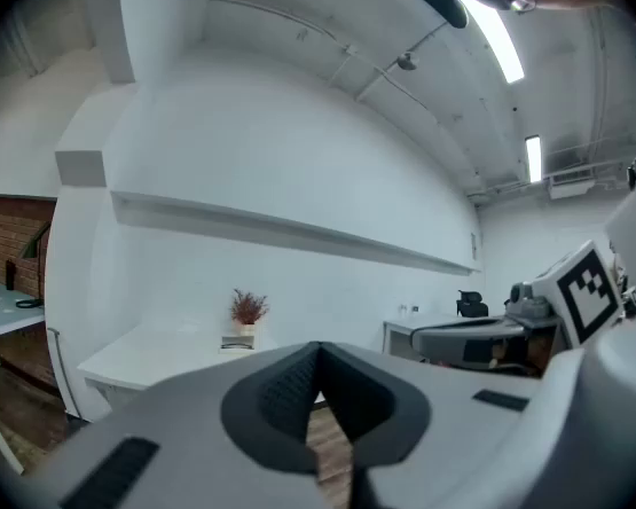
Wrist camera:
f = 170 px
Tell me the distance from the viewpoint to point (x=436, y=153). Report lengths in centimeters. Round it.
Roughly 211 centimeters
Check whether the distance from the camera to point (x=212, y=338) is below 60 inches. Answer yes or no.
Yes
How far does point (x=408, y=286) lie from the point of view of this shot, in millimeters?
Roughly 1764 millimeters
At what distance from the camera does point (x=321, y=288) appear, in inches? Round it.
Roughly 49 inches
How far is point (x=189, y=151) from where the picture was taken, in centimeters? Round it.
Roughly 75 centimeters
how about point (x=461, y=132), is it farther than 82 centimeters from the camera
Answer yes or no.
Yes
